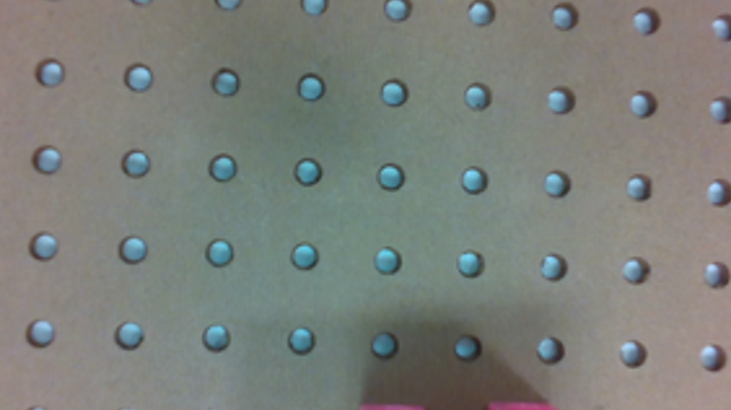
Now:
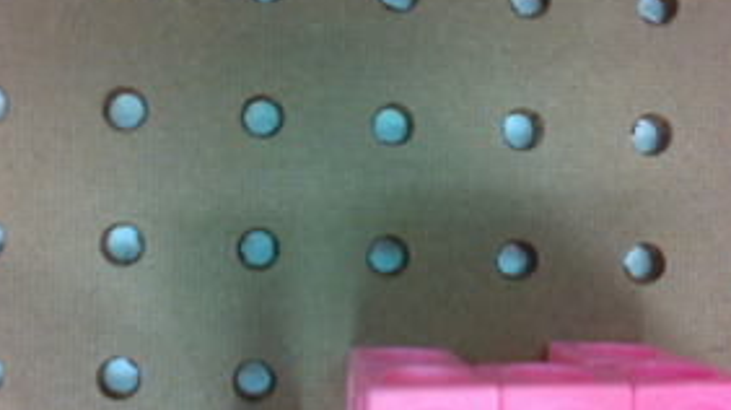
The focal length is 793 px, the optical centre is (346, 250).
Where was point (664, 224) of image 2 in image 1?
[564, 325]
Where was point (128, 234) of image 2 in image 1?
[219, 331]
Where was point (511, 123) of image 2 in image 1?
[464, 258]
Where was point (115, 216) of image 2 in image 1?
[212, 320]
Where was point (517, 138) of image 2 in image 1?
[467, 268]
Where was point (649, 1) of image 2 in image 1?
[552, 181]
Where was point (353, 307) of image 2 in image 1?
[362, 379]
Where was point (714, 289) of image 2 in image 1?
[596, 368]
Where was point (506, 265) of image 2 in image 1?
[461, 351]
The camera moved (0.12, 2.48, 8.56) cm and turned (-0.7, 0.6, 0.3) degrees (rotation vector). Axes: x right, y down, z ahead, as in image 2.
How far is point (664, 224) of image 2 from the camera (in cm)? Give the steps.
In image 1: (564, 325)
Lens distortion: small
Without the rotation = (564, 325) rotated by (0.7, -0.6, -0.3) degrees = (555, 314)
Shift in x = 555 - 664 = -109 px
Pixels from centre = 555 - 346 = 209 px
Depth = (focal length × move right - pixels from centre × move ahead) / shift = (793 × 0.12 - 209 × 8.56) / (-109) = (95.16 - 1789.04) / (-109) = -1693.88 / (-109) = 15.5 cm
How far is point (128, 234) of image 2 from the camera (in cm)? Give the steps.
In image 1: (219, 331)
Lens distortion: small
Without the rotation = (219, 331) rotated by (0.7, -0.6, -0.3) degrees = (211, 322)
Shift in y = 322 - 234 = 88 px
Pixels from centre = 322 - 250 = 72 px
Depth = (focal length × move down - pixels from centre × move ahead) / shift = (793 × 2.48 - 72 × 8.56) / 88 = (1966.64 - 616.32) / 88 = 1350.32 / 88 = 15.3 cm
